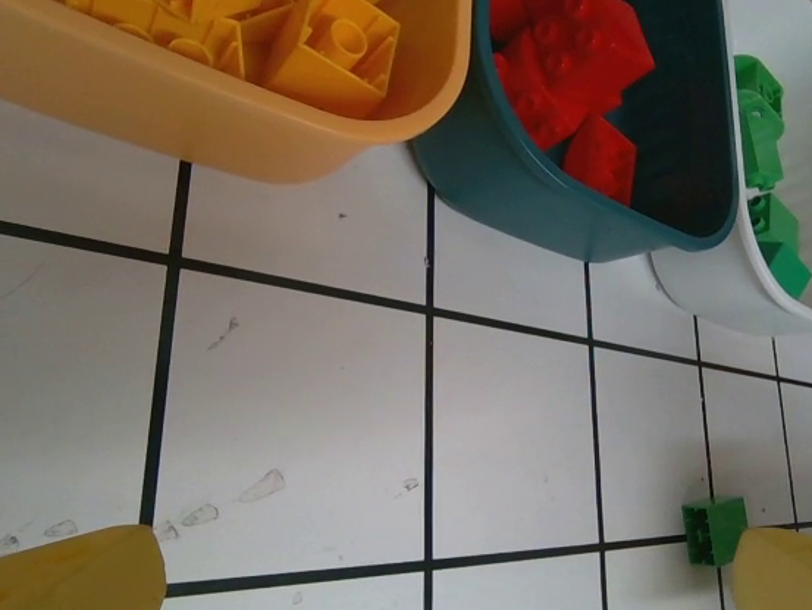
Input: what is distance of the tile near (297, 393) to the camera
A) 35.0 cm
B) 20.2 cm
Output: B)
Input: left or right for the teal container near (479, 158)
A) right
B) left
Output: A)
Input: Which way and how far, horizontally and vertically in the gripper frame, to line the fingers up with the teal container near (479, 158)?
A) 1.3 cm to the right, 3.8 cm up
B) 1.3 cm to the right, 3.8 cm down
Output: A)
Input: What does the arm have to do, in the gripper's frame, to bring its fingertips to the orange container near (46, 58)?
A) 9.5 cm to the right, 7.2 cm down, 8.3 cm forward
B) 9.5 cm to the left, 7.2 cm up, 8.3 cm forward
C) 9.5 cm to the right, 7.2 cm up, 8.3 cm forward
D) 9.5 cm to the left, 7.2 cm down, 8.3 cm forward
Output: B)
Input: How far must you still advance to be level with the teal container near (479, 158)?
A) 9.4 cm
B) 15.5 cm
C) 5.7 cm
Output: B)
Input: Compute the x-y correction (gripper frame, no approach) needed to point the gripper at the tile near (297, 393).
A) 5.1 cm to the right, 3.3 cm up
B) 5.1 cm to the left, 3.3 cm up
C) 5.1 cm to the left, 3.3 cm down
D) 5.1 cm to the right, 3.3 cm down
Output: C)
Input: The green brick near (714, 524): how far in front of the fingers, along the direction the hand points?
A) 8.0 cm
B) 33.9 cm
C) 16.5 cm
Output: C)
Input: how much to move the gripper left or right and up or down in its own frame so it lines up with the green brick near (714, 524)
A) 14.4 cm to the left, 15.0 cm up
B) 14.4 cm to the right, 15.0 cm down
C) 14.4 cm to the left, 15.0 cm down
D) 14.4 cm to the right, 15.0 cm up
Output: B)
